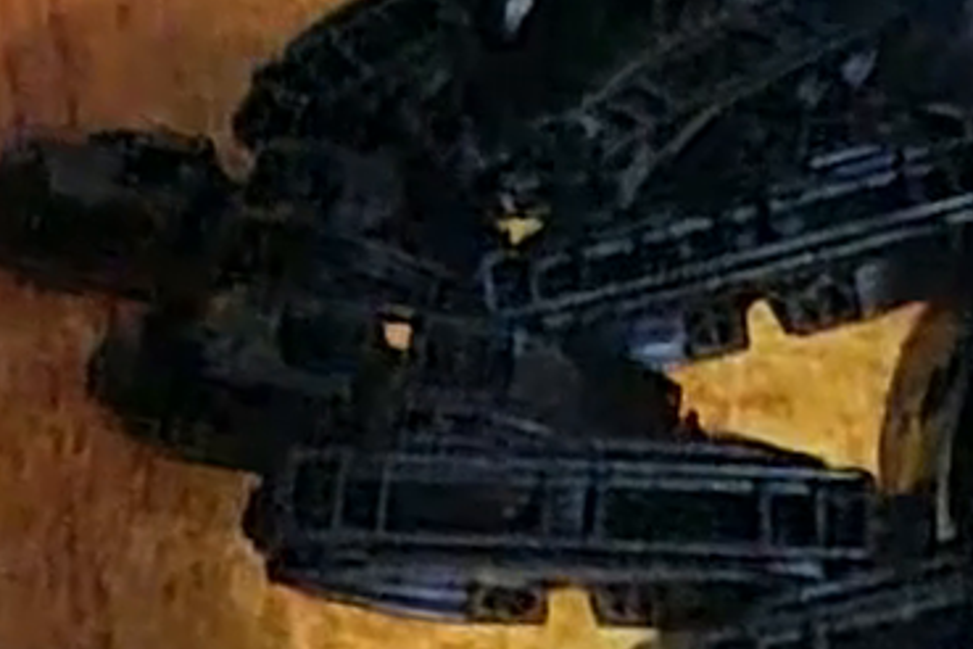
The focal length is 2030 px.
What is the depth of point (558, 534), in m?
0.251
